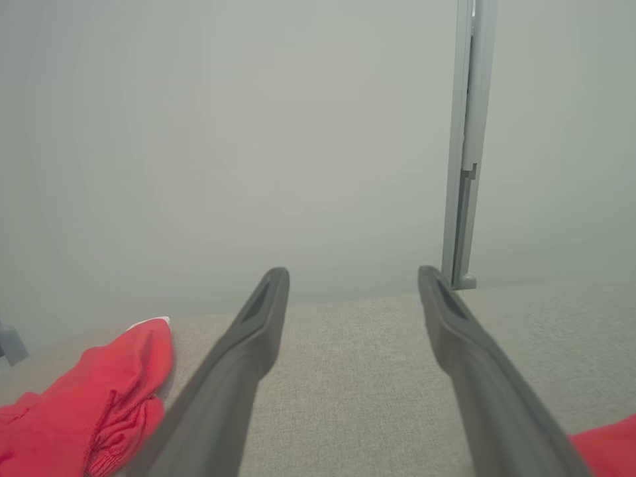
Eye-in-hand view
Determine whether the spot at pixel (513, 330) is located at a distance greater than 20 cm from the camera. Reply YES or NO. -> YES
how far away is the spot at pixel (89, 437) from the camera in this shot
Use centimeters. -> Depth: 23 cm.
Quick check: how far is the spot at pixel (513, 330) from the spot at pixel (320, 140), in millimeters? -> approx 466 mm
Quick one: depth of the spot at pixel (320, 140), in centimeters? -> The camera is 63 cm from the spot at pixel (320, 140).
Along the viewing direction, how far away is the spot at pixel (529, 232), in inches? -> 28 in.
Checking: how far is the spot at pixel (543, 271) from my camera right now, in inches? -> Looks like 29 in.
